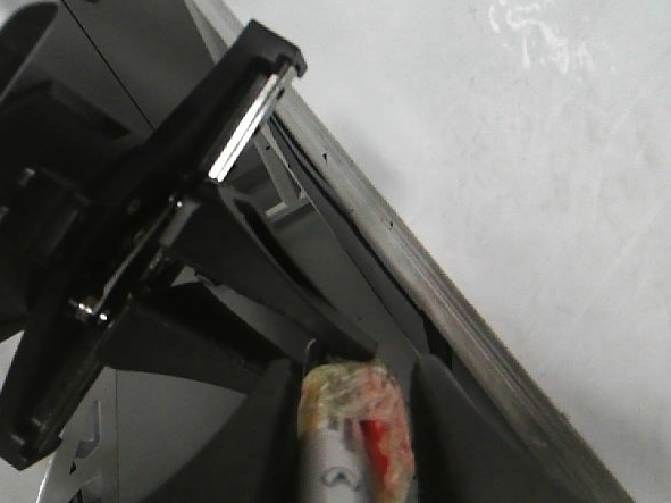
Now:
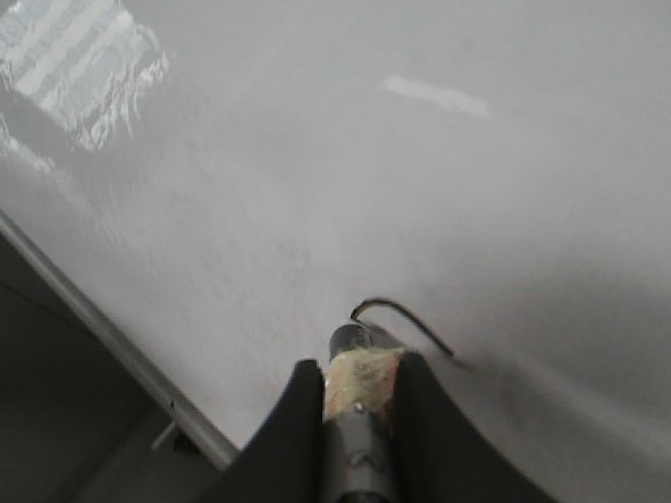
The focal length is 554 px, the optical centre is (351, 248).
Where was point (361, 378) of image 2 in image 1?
moved
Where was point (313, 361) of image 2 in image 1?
on the gripper
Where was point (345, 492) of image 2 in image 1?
on the gripper
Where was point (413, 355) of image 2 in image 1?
on the gripper
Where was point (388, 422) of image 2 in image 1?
on the gripper
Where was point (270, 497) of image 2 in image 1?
on the gripper
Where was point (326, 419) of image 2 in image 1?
on the gripper
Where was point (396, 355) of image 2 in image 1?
on the gripper
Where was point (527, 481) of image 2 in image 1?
on the gripper
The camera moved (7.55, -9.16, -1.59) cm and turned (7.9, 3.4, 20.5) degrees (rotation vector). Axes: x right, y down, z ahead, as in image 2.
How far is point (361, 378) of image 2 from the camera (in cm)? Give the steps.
In image 1: it moved, so can't triangulate
Depth by eye ≈ 10.1 cm
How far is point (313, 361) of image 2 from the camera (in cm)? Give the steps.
In image 1: it moves with the camera, so can't triangulate
Depth by eye ≈ 11.1 cm
